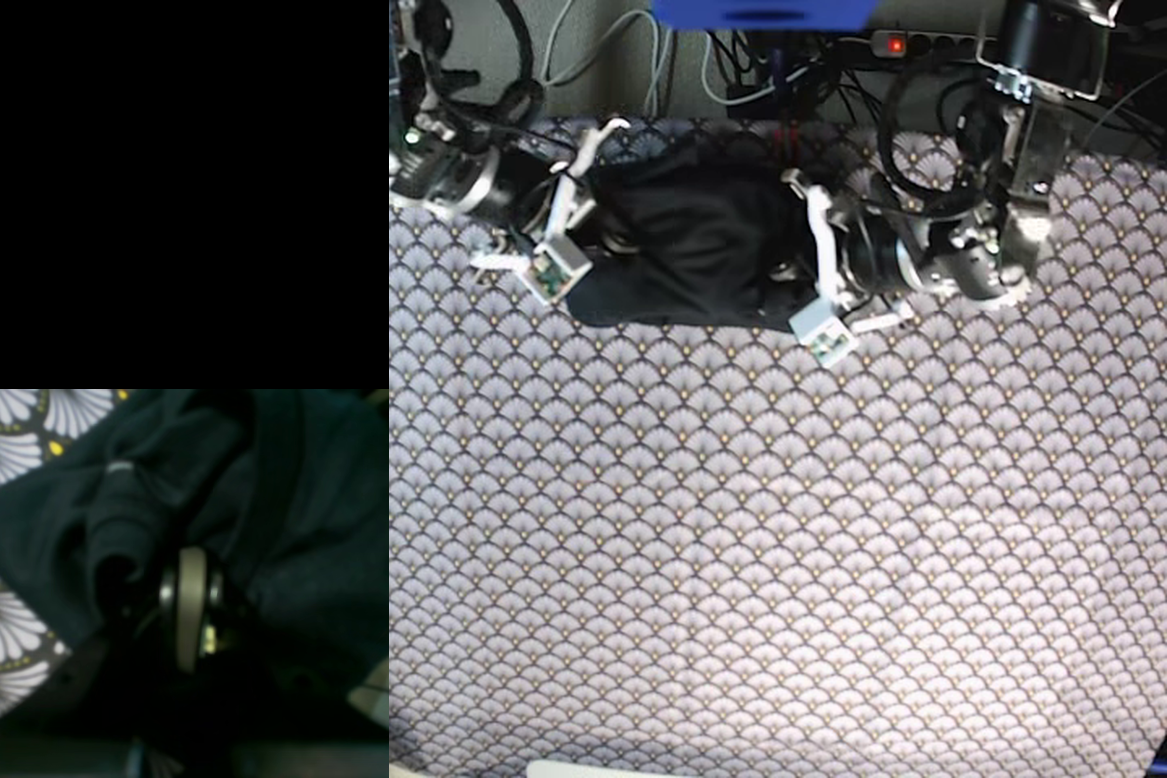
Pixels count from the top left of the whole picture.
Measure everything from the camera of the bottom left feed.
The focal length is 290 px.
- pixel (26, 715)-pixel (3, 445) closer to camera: Pixel (26, 715)
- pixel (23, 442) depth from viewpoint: 3.4 inches
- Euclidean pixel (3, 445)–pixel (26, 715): 3.1 inches
